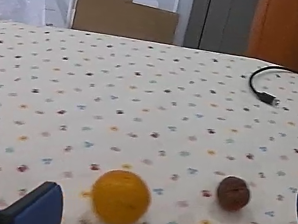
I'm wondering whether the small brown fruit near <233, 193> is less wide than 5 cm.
Yes.

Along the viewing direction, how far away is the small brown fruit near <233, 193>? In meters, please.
0.288 m.

